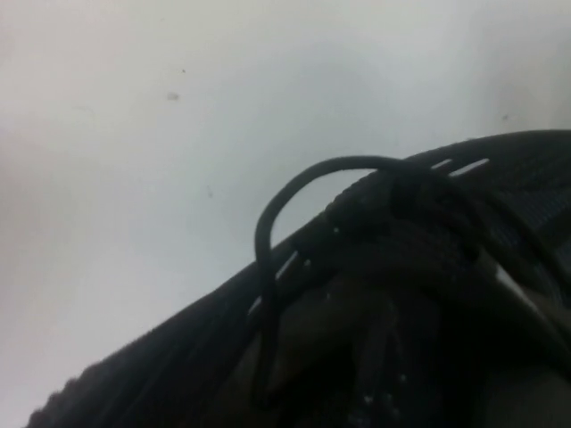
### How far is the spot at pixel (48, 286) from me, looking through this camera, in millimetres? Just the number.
336

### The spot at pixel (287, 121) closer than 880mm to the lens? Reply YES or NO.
YES.

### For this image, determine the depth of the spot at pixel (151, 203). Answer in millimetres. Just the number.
358

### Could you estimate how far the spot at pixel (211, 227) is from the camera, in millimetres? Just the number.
355

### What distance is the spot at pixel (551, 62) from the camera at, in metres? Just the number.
0.418

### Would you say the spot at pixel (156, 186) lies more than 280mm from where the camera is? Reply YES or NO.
YES.

